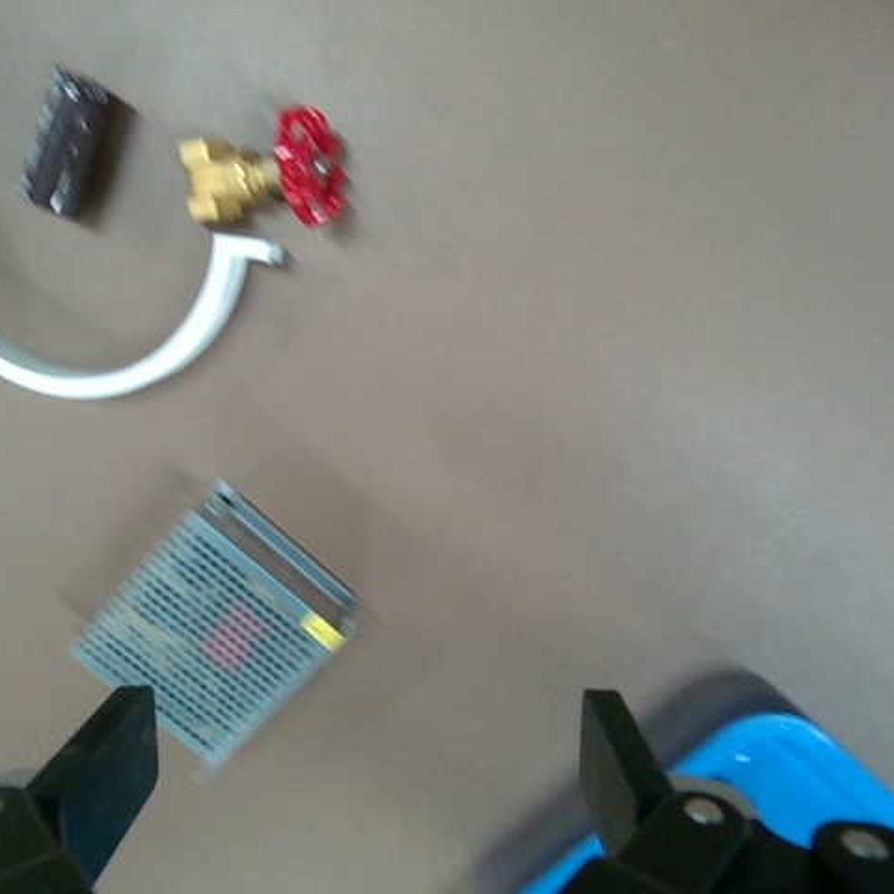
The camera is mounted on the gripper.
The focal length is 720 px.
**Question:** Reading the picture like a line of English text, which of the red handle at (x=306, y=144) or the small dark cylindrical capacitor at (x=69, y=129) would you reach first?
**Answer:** The small dark cylindrical capacitor.

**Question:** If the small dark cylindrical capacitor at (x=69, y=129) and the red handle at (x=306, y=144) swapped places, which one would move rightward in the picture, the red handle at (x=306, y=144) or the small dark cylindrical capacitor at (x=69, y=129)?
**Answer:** The small dark cylindrical capacitor.

